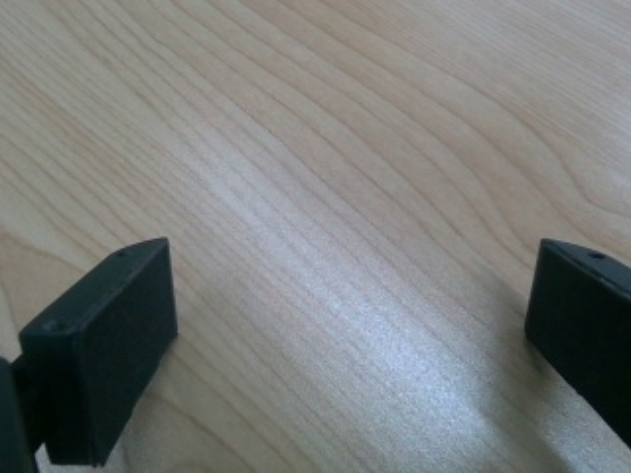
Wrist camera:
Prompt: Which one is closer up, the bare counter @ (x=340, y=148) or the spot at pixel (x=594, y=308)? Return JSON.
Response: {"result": "spot at pixel (x=594, y=308)"}

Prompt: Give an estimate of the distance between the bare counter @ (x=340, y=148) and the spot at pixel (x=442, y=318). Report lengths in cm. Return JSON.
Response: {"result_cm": 5.6}

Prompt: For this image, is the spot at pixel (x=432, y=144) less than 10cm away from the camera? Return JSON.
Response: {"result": false}

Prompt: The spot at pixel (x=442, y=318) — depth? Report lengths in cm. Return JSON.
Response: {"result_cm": 10.2}

